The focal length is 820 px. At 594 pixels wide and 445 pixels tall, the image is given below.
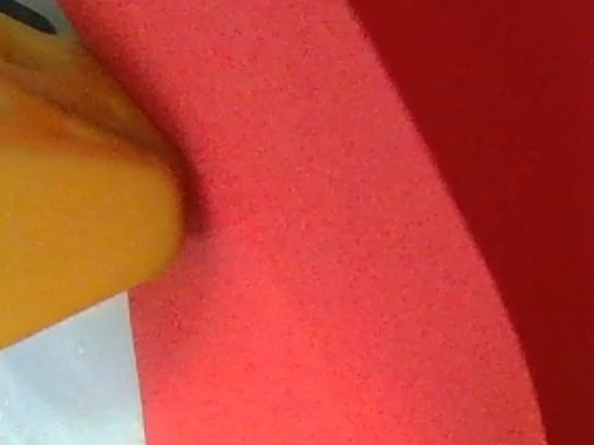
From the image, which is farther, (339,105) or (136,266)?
(136,266)

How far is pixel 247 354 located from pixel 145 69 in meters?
0.044

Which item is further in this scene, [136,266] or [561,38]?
[136,266]

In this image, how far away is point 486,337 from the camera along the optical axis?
0.079 metres

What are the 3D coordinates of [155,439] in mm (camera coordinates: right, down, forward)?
(-25, 40, 152)

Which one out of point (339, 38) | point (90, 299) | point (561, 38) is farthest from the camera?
point (90, 299)

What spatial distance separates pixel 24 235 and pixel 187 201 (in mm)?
27

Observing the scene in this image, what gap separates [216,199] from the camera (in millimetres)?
117

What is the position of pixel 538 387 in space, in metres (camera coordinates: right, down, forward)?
(0.023, 0.015, 0.074)

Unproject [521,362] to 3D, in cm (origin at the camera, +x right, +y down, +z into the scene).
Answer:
(2.1, 1.3, 7.5)

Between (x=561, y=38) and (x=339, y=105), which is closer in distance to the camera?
(x=561, y=38)

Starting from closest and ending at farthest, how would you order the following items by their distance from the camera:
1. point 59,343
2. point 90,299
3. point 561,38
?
point 561,38, point 90,299, point 59,343

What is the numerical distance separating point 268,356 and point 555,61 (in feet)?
0.203

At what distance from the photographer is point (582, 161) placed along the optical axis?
0.066m

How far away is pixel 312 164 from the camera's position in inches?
3.84

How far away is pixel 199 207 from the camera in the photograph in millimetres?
121

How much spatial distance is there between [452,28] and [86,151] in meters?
0.050

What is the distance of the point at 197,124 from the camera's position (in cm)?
11.7

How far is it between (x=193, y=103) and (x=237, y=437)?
0.050 m

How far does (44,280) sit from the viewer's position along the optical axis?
0.349 feet

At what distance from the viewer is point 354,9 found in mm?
87

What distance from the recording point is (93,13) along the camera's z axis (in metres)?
0.136
